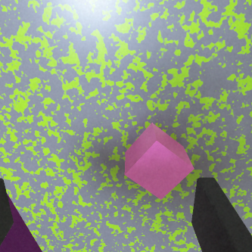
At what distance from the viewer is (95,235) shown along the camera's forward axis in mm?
259

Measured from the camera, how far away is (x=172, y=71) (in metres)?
0.191

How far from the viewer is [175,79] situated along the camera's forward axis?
7.60 inches

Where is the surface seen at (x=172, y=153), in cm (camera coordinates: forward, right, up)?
(17.5, 3.5, -2.1)

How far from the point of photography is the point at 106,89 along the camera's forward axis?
197 mm

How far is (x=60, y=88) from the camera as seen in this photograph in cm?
19.7

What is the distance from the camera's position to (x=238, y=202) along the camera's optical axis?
238 mm

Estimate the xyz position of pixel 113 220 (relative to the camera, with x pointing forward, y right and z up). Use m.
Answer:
(0.250, -0.013, -0.105)

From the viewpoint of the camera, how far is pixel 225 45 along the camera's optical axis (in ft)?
0.600

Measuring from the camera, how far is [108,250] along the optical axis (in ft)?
0.874

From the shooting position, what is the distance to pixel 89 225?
253mm
